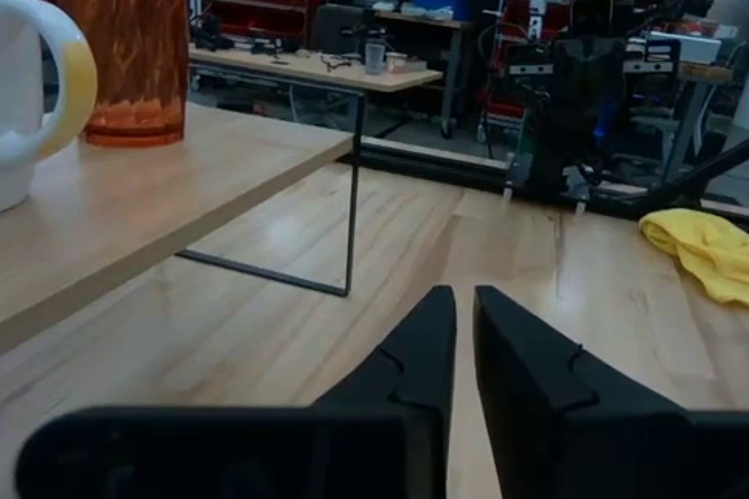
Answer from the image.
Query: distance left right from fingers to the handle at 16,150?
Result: 6.6 inches left
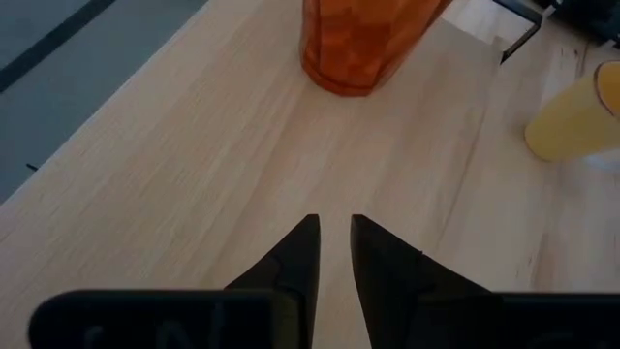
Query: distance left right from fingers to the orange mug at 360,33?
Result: 0.5 inches right
